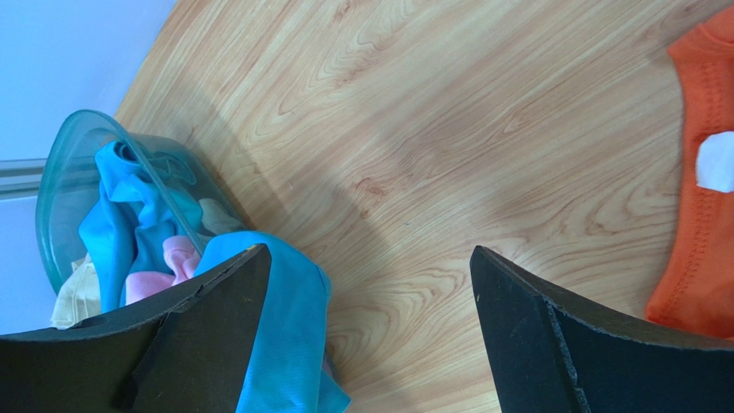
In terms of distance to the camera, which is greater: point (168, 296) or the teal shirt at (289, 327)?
The teal shirt at (289, 327), by depth.
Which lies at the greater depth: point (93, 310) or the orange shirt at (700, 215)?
I think point (93, 310).
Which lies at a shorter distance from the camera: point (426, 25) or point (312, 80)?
That would be point (426, 25).
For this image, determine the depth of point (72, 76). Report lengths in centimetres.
Roughly 34.4 cm from the viewpoint.
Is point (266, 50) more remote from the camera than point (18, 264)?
No
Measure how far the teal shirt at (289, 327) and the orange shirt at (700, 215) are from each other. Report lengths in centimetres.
roughly 21.2 cm
